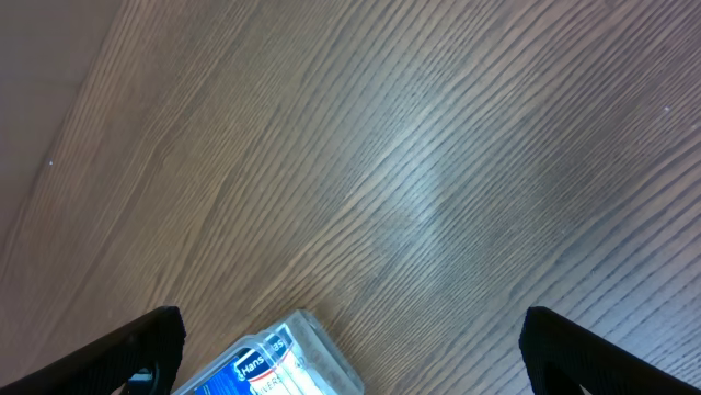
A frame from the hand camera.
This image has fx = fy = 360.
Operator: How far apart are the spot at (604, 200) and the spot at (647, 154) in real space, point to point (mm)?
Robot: 45
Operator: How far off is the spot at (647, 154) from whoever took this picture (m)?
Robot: 0.270
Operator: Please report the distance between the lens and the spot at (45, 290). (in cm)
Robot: 53.0
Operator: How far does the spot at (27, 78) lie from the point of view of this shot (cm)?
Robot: 41.1
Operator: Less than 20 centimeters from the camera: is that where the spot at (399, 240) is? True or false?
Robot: false
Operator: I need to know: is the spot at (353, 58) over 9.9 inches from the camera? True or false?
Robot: true
